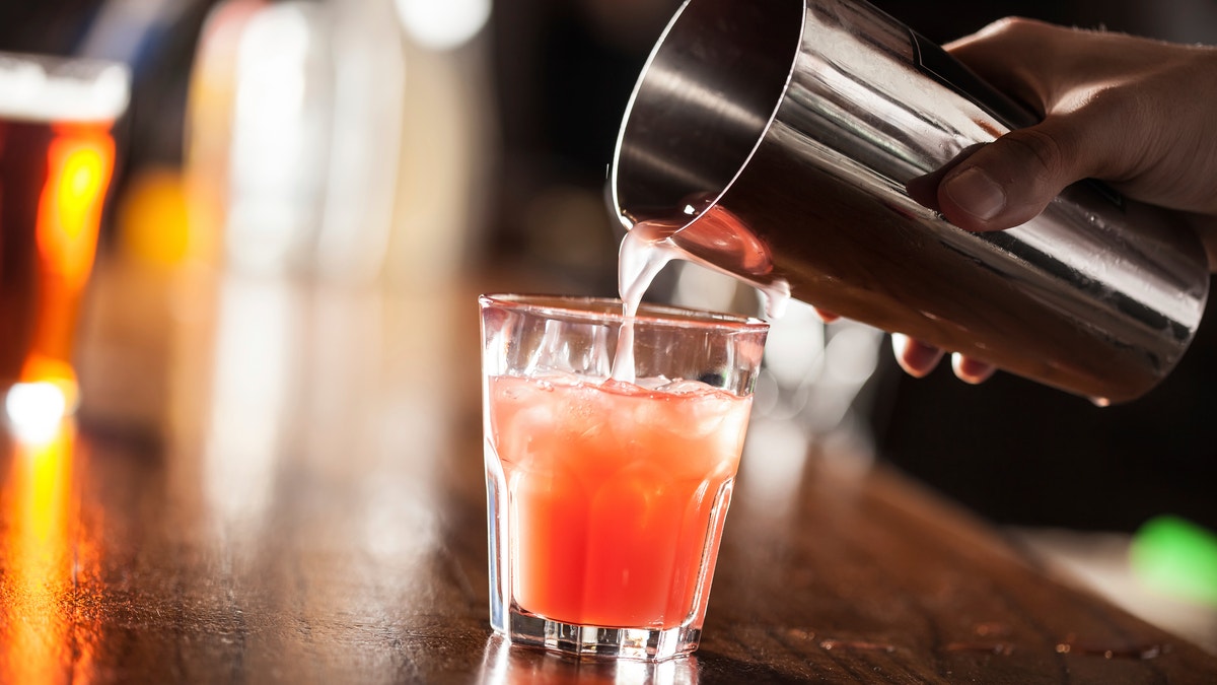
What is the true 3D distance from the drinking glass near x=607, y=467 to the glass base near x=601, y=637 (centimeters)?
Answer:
About 5.0 cm, straight-line.
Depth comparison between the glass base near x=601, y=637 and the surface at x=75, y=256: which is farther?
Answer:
The surface at x=75, y=256 sits farther back.
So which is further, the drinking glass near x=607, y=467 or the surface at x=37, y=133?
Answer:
That would be the surface at x=37, y=133.
